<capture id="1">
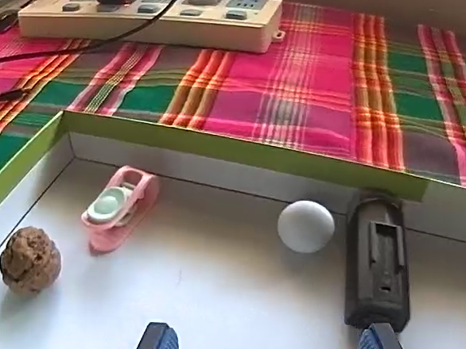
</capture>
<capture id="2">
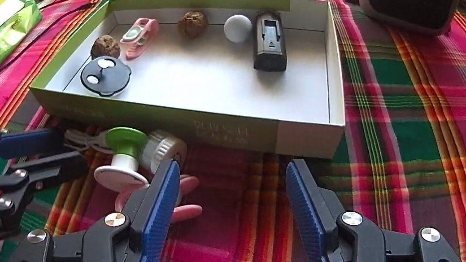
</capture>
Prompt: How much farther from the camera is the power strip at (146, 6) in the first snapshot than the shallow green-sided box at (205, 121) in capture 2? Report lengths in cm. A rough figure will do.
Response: 24

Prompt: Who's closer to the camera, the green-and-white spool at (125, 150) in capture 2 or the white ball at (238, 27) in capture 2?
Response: green-and-white spool

